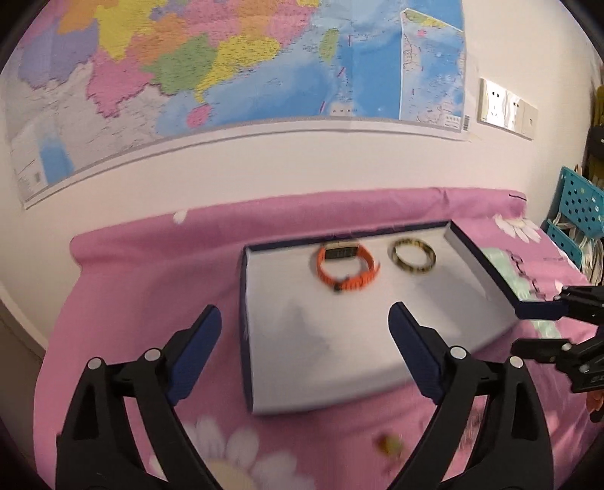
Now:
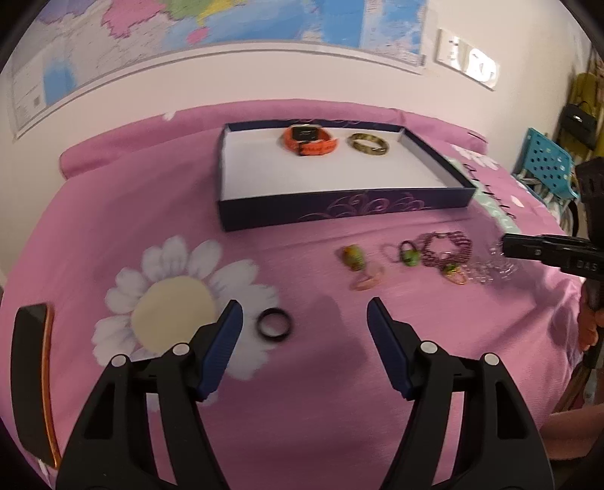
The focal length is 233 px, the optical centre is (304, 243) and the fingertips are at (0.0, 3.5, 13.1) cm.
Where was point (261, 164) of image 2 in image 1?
[291, 313]
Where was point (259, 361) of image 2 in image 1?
out of view
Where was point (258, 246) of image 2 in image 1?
[295, 434]
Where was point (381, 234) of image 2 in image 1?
[421, 409]
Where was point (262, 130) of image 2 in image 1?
[291, 248]
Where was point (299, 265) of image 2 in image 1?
[336, 456]
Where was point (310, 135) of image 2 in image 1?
[347, 255]
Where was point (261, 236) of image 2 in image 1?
[297, 425]
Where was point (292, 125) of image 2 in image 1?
[326, 244]
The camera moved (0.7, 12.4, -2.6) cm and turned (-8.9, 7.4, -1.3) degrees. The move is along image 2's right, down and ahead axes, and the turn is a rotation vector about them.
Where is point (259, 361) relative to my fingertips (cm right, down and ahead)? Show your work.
Same point in image 1: out of view, so can't triangulate
Estimated depth ≈ 11.7 cm
Right of the camera ≈ -2.5 cm
Down from the camera ≈ 6.7 cm
From the fingertips = (right, down, depth) - fingertips = (-2.5, 6.7, 11.7) - (0.0, 3.5, 13.1) = (-2.5, 3.2, -1.4) cm
Between the fingers? no
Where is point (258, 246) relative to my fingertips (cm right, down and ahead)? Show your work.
Same point in image 1: (295, 434)
Lens distortion: too large to triangulate
Estimated depth ≈ 17.6 cm
Right of the camera = (x - centre x) · depth / focal length = (258 - 304) · 17.6 / 233 = -3.5 cm
Down from the camera = (y - centre y) · depth / focal length = (246 - 243) · 17.6 / 233 = 0.2 cm
From the fingertips = (right, down, depth) - fingertips = (-3.5, 0.2, 17.6) - (0.0, 3.5, 13.1) = (-3.5, -3.3, 4.5) cm
Between the fingers? no
